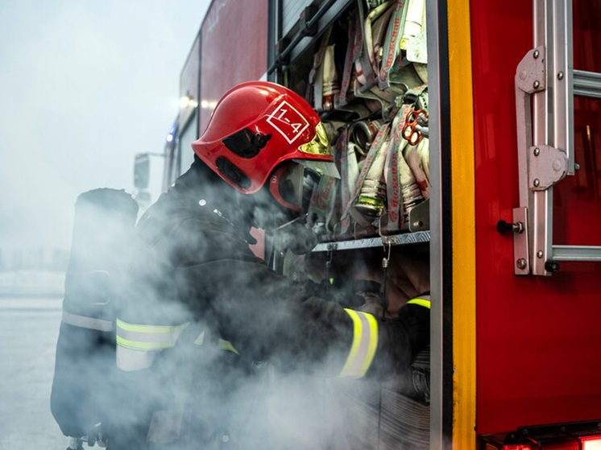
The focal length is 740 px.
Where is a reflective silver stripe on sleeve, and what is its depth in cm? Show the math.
Location: (361, 344)
Endpoints: (355, 377), (366, 312)
Size in pixels = sqrt((366 - 355)^2 + (377 - 312)^2) = 66 px
Physical size ≈ 12.8 cm
Distance from the camera = focal length * physical size / size in pixels = 740 * 12.8 / 66 = 143.5 cm
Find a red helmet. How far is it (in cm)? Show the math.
Location: (263, 136)
Endpoints: (192, 144), (325, 134)
Size in pixels = sqrt((325 - 192)^2 + (144 - 134)^2) = 133 px
Physical size ≈ 31.7 cm
Distance from the camera = focal length * physical size / size in pixels = 740 * 31.7 / 133 = 176.4 cm
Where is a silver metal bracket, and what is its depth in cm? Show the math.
Location: (520, 243)
Endpoints: (520, 208), (521, 274)
Size in pixels = sqrt((521 - 520)^2 + (274 - 208)^2) = 66 px
Physical size ≈ 11.3 cm
Distance from the camera = focal length * physical size / size in pixels = 740 * 11.3 / 66 = 126.7 cm
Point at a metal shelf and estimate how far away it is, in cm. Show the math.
Location: (375, 241)
Endpoints: (311, 250), (429, 236)
Size in pixels = sqrt((429 - 311)^2 + (250 - 236)^2) = 119 px
Physical size ≈ 27.7 cm
Distance from the camera = focal length * physical size / size in pixels = 740 * 27.7 / 119 = 172.3 cm
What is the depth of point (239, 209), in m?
1.746
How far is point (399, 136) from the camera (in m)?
1.835
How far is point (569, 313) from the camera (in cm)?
129.7
